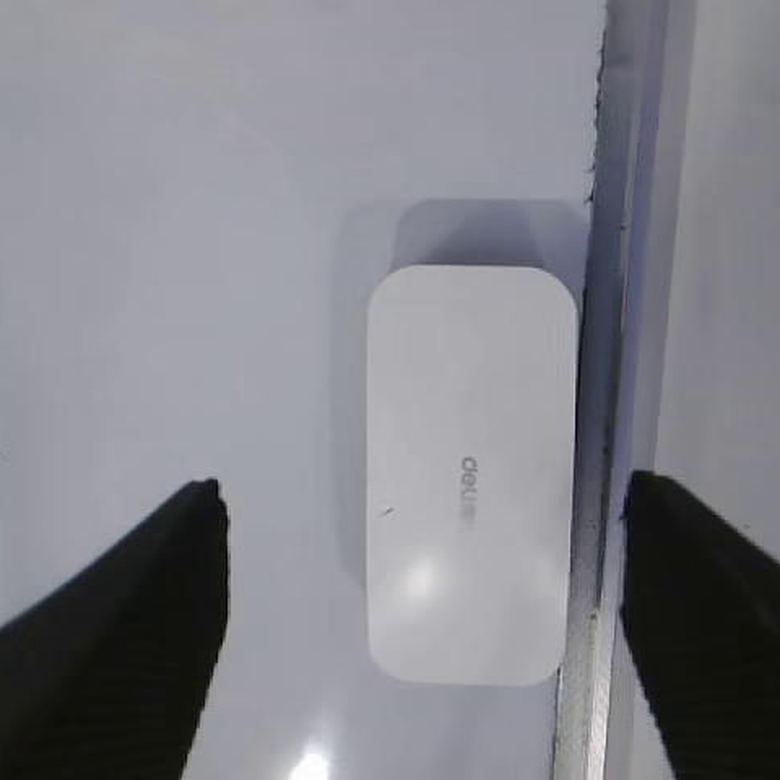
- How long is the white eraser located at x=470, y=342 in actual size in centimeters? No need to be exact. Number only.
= 13
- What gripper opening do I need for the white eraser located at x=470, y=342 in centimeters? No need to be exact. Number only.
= 6
